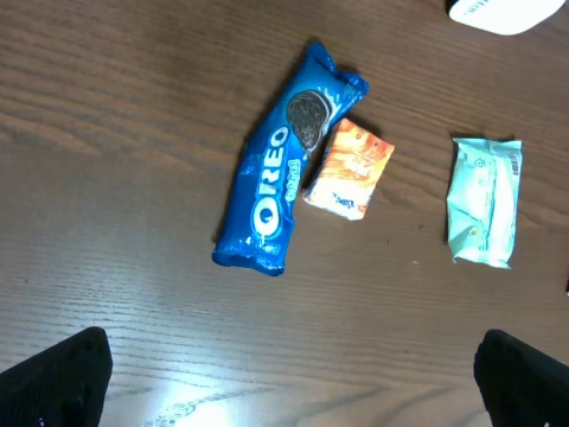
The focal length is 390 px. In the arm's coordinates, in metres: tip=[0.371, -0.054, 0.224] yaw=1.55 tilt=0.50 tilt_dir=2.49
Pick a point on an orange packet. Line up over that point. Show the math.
Orange packet: pixel (357, 153)
Going straight down, the gripper lands at: (202, 239)
Error right in the image: about 0.121 m
Error up in the image: about 0.072 m
Image right, in the arm's axes = (cos(yaw), sin(yaw)) = (cos(1.55), sin(1.55)) = (0.021, 1.000)
Image up, in the arm's axes = (-sin(yaw), cos(yaw)) = (-1.000, 0.021)
Move = error right * image right + error up * image up = 0.121 * (0.021, 1.000) + 0.072 * (-1.000, 0.021) = (-0.069, 0.123) m
Target = tip + move = (0.371, -0.054) + (-0.069, 0.123) = (0.302, 0.069) m
Length of the move = sqrt((-0.069)^2 + 0.123^2) = 0.141 m
Lined up to begin with (within 0.02 m)? 0.141 >= 0.02, so no
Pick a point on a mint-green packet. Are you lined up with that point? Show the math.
Mint-green packet: pixel (484, 191)
Going straight down, the gripper lands at: (202, 239)
Error right in the image: about 0.254 m
Error up in the image: about 0.042 m
Image right, in the arm's axes = (cos(yaw), sin(yaw)) = (cos(1.55), sin(1.55)) = (0.021, 1.000)
Image up, in the arm's axes = (-sin(yaw), cos(yaw)) = (-1.000, 0.021)
Move = error right * image right + error up * image up = 0.254 * (0.021, 1.000) + 0.042 * (-1.000, 0.021) = (-0.037, 0.255) m
Target = tip + move = (0.371, -0.054) + (-0.037, 0.255) = (0.334, 0.201) m
Length of the move = sqrt((-0.037)^2 + 0.255^2) = 0.258 m
Lined up (within 0.02 m)? 0.258 >= 0.02, so no
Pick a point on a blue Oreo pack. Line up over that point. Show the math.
Blue Oreo pack: pixel (324, 93)
Going straight down, the gripper lands at: (202, 239)
Error right in the image: about 0.091 m
Error up in the image: about 0.118 m
Image right, in the arm's axes = (cos(yaw), sin(yaw)) = (cos(1.55), sin(1.55)) = (0.021, 1.000)
Image up, in the arm's axes = (-sin(yaw), cos(yaw)) = (-1.000, 0.021)
Move = error right * image right + error up * image up = 0.091 * (0.021, 1.000) + 0.118 * (-1.000, 0.021) = (-0.116, 0.093) m
Target = tip + move = (0.371, -0.054) + (-0.116, 0.093) = (0.255, 0.039) m
Length of the move = sqrt((-0.116)^2 + 0.093^2) = 0.149 m
Lined up to begin with (within 0.02 m)? 0.149 >= 0.02, so no
